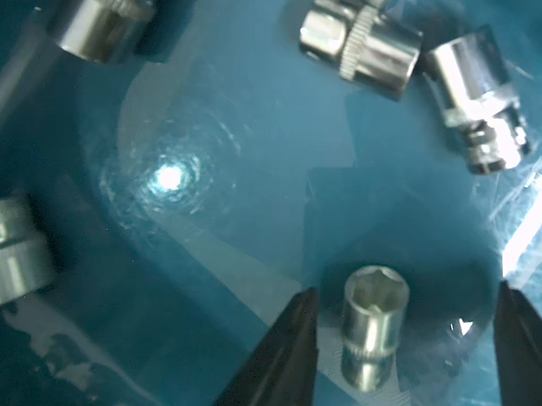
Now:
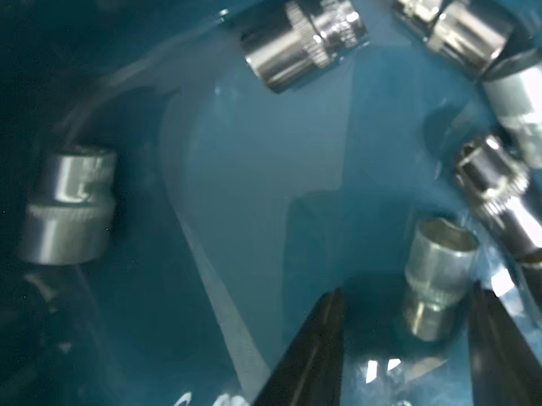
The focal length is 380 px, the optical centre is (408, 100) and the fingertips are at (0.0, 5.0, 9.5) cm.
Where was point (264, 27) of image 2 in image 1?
[62, 7]
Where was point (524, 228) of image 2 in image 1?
[391, 58]
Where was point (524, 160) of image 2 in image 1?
[369, 4]
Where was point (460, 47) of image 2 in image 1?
out of view
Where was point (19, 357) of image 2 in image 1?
[30, 393]
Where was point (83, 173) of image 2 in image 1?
out of view
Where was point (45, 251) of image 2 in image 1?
out of view
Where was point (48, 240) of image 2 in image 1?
out of view
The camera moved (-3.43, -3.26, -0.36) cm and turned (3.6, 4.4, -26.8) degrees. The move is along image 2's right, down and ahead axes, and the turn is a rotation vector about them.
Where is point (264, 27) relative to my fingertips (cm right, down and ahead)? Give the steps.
Match in image 1: (62, 7)
Lens distortion: small
Corrected for the turn = (62, 7) rotated by (-3.6, -4.4, 26.8) degrees = (96, -132)
Shift in x = 96 - 264 = -168 px
Pixels from centre = 96 - 408 = -312 px
Depth = (focal length * move right - pixels from centre * move ahead) / shift = (380 * (-3.43) - (-312) * (-0.36)) / (-168) = (-1303.4 - 112.32) / (-168) = -1415.72 / (-168) = 8.4 cm
Right of the camera = (x - centre x) * depth / focal length = (264 - 408) * 8.4 / 380 = -3.2 cm
Down from the camera = (y - centre y) * depth / focal length = (27 - 100) * 8.4 / 380 = -1.6 cm
Offset = (right, down, depth) - fingertips = (-3.2, -1.6, 8.4) - (0.0, 5.0, 9.5) = (-3.2, -6.6, -1.1) cm
Is that point where the fingertips would close? no
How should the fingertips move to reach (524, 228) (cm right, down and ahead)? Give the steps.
Match in image 1: (391, 58)
Lens distortion: small
Corrected for the turn = (391, 58) rotated by (-3.6, -4.4, 26.8) degrees = (378, 71)
Shift in y = 71 - 228 = -157 px
Pixels from centre = 71 - 100 = -29 px
Depth = (focal length * move down - pixels from centre * move ahead) / shift = (380 * (-3.26) - (-29) * (-0.36)) / (-157) = (-1238.8 - 10.44) / (-157) = -1249.24 / (-157) = 8.0 cm
Right of the camera ≈ 2.4 cm
Down from the camera ≈ 2.5 cm
Offset = (right, down, depth) - fingertips = (2.4, 2.5, 8.0) - (0.0, 5.0, 9.5) = (2.4, -2.5, -1.5) cm
Is that point where the fingertips would close? no
